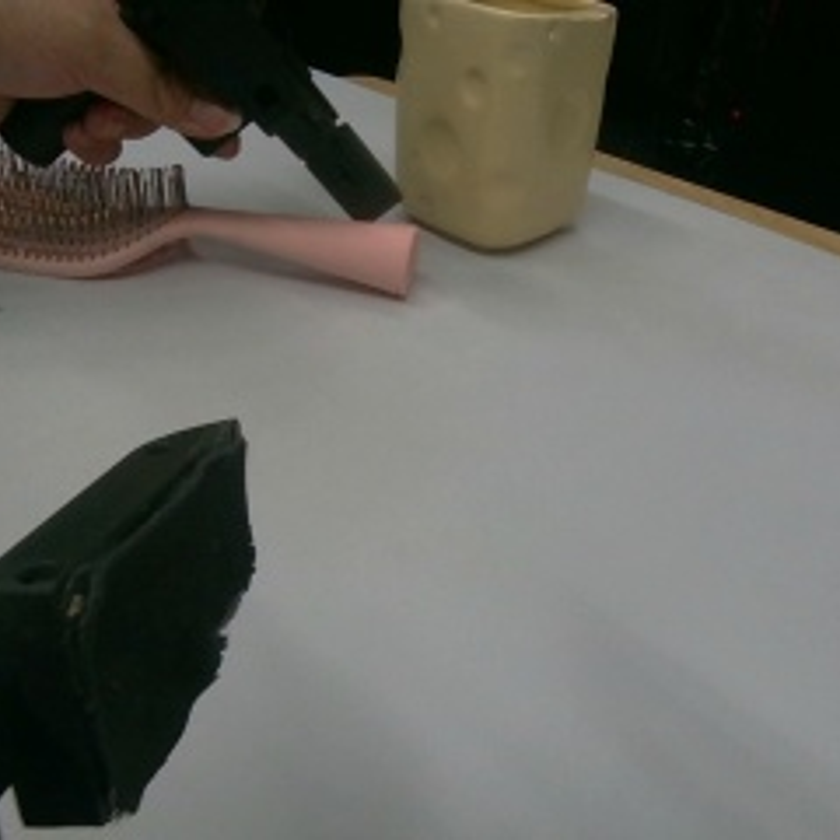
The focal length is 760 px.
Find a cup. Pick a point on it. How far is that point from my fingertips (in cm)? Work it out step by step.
Where the fingertips would meet: at (548, 463), depth ~ 11.2 cm
Cup: at (502, 71), depth ~ 32.9 cm
Ahead = object depth - fingertip depth = 32.9 - 11.2 = 21.7 cm
Right of the fingertips ~ -0.3 cm
Down from the fingertips ~ -15.7 cm
Distance = sqrt(ahead**2 + right**2 + down**2) = sqrt(21.7**2 + (-0.3)**2 + (-15.7)**2) = 26.8 cm
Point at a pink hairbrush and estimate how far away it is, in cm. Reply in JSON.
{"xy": [71, 218], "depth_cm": 33.2}
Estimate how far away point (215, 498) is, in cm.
8.3
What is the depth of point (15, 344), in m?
0.279
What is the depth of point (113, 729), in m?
0.065
